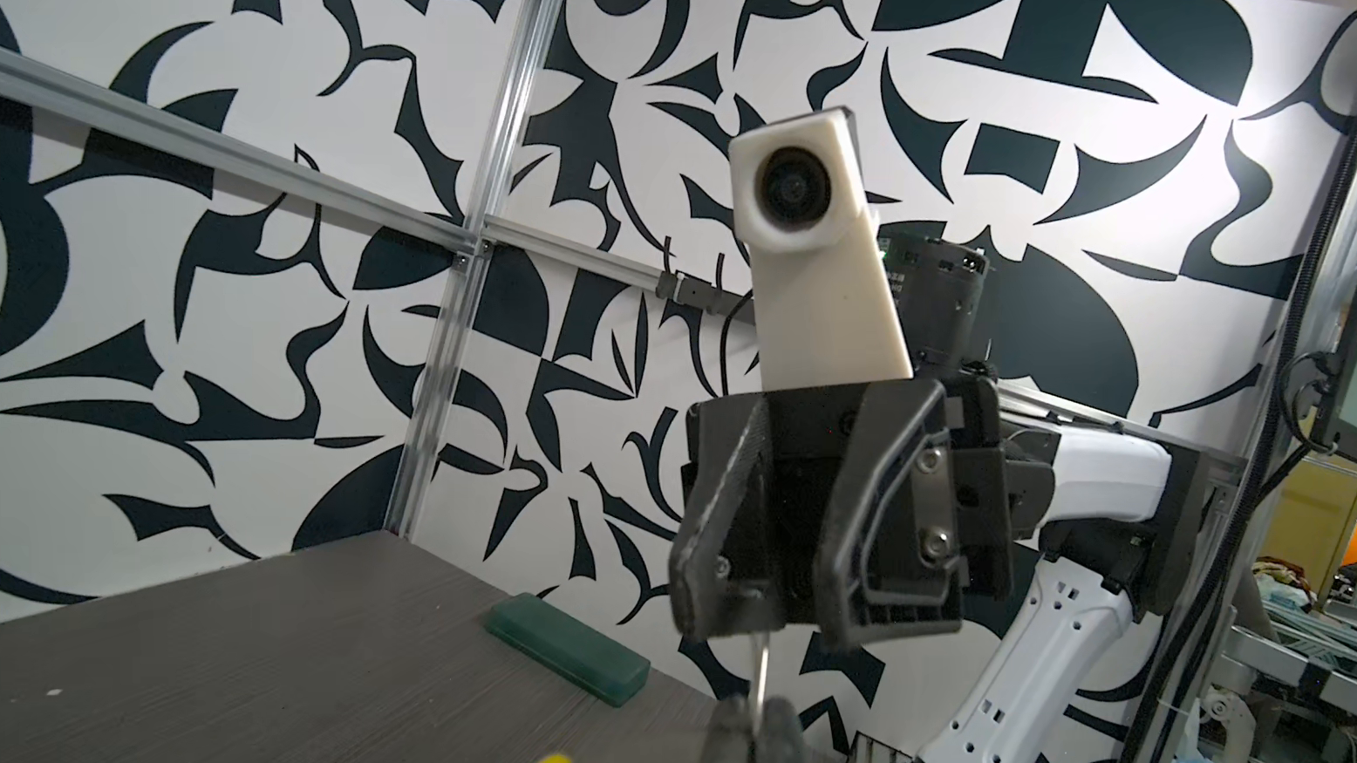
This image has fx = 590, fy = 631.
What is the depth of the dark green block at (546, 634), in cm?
71.0
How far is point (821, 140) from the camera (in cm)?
15.1
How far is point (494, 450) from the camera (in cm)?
87.9
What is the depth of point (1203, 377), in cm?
66.3
